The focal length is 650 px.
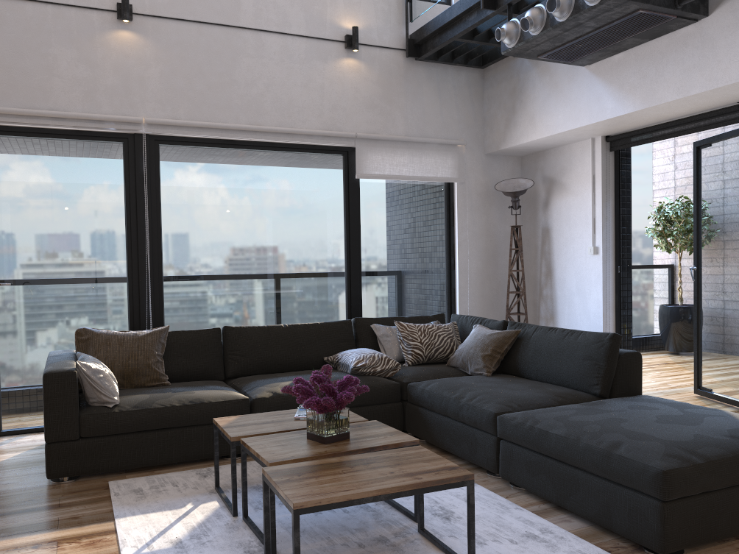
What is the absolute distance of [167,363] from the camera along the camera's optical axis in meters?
4.17

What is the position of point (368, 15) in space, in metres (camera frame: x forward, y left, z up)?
(5.32, 0.01, 2.12)

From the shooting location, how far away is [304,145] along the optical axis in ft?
16.9

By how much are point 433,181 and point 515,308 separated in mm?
1410

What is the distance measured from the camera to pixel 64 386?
10.8 feet

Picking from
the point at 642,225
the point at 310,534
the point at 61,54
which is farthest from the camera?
the point at 642,225

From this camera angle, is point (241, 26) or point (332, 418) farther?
point (241, 26)

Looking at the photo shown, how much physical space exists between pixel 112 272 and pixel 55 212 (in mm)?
545

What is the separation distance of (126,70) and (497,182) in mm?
3075

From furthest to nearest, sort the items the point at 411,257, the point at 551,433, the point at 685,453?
1. the point at 411,257
2. the point at 551,433
3. the point at 685,453

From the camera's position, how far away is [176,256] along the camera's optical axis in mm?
4788

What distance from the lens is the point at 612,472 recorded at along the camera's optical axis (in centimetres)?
251

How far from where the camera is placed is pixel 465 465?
349cm

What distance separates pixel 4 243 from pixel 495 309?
12.8ft

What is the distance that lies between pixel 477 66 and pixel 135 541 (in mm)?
4648

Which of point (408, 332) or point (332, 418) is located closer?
point (332, 418)

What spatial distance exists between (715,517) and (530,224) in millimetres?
3721

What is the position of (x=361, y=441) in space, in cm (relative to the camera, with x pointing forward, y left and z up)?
(270, 3, -68)

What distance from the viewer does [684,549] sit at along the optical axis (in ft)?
7.94

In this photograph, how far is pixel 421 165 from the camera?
552cm

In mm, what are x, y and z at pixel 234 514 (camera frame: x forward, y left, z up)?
(2808, 585, -1029)

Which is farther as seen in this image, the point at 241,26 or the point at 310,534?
the point at 241,26

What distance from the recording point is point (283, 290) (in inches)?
202
